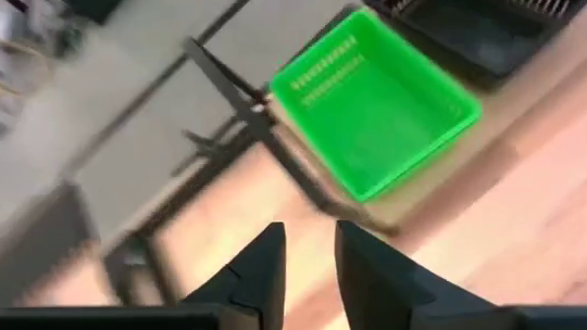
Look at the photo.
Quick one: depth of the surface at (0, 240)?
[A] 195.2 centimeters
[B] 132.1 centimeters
A
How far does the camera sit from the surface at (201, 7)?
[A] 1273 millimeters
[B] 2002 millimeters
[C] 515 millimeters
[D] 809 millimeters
B
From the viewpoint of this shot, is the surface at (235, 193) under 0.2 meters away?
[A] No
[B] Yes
A
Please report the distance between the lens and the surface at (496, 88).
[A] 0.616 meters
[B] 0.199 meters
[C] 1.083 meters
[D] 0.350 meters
D
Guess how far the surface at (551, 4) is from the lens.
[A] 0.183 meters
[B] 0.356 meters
B
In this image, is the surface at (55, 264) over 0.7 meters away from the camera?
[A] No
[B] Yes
B
